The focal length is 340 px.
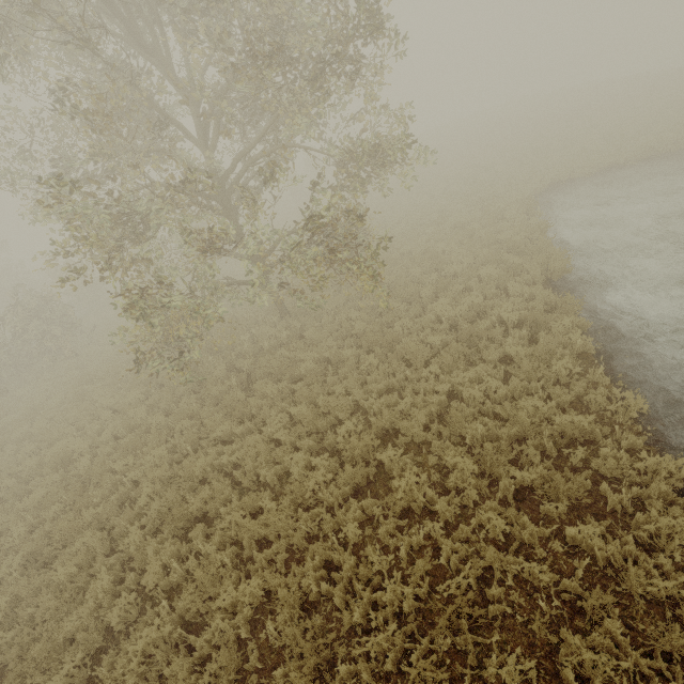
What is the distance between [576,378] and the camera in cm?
743

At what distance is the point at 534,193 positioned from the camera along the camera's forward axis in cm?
1692

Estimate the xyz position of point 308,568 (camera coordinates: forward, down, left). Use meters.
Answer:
(5.69, 3.76, 0.56)

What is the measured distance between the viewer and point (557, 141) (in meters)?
20.9

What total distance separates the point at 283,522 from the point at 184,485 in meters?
3.31

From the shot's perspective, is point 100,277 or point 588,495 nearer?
point 588,495

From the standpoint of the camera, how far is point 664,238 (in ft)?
35.8

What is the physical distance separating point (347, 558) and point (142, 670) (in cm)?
350

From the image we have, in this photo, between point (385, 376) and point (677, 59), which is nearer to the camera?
point (385, 376)

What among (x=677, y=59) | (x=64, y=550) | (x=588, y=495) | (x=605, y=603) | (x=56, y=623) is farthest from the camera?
(x=677, y=59)

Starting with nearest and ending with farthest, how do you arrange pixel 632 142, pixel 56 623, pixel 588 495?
pixel 588 495 → pixel 56 623 → pixel 632 142

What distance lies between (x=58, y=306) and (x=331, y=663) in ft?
71.7

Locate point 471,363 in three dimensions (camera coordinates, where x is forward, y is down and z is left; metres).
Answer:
(8.79, 0.56, -3.34)

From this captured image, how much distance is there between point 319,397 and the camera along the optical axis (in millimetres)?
9367

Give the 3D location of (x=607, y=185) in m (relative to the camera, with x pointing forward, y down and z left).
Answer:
(15.20, -6.96, -11.81)

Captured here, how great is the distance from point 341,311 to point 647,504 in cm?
911

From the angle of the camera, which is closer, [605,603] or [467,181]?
[605,603]

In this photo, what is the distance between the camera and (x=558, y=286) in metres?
10.3

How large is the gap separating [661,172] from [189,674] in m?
22.1

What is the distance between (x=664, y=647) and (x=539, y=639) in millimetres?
1283

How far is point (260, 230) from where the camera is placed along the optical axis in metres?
8.65

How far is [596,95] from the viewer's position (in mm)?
28703

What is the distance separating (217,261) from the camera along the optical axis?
23.8 metres
